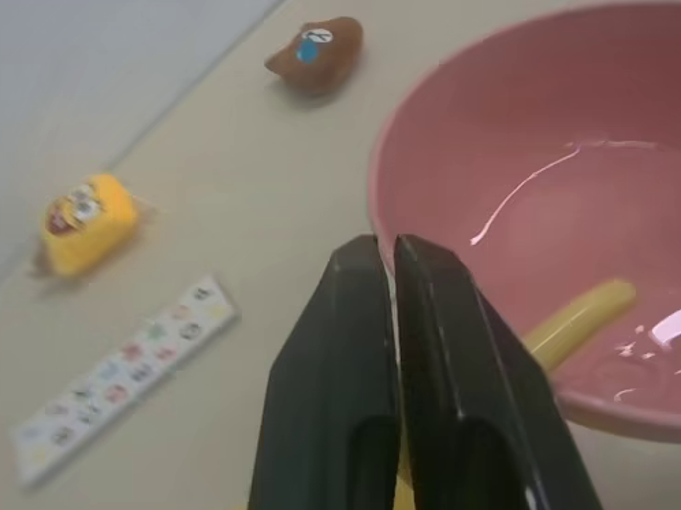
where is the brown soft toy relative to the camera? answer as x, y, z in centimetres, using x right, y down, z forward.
(-3.1, -14.7, 50.8)
